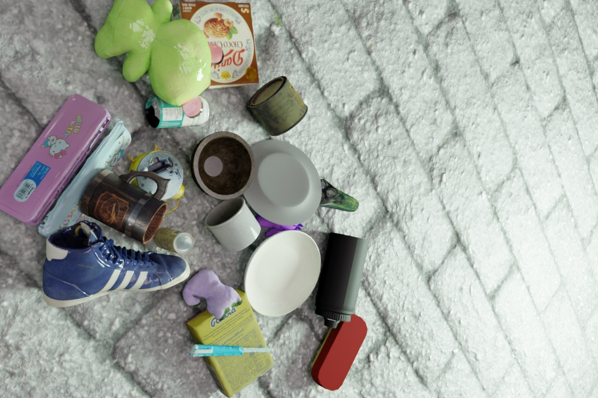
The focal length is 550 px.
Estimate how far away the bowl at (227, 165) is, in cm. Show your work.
Edge pixels: (222, 131), (222, 200)
Actual span across the line of sight ≈ 12.5 cm
Span in the image = 200 − 131 = 69 px
Depth = focal length × actual span / span in the image = 550 × 12.5 / 69 = 99.6 cm
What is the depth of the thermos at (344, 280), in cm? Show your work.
Edge pixels: (349, 236), (330, 328)
Actual span across the line of sight ≈ 20.1 cm
Span in the image = √((349 − 330)² + (328 − 236)²) = 94 px
Depth = focal length × actual span / span in the image = 550 × 20.1 / 94 = 117.6 cm
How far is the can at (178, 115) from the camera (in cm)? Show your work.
Edge pixels: (144, 111), (209, 113)
Actual span across the line of sight ≈ 11.1 cm
Span in the image = √((209 − 144)² + (113 − 111)²) = 65 px
Depth = focal length × actual span / span in the image = 550 × 11.1 / 65 = 93.9 cm
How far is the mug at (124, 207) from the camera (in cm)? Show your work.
Edge pixels: (89, 183), (163, 219)
Actual span across the line of sight ≈ 12.9 cm
Span in the image = √((163 − 89)² + (219 − 183)²) = 82 px
Depth = focal length × actual span / span in the image = 550 × 12.9 / 82 = 86.5 cm
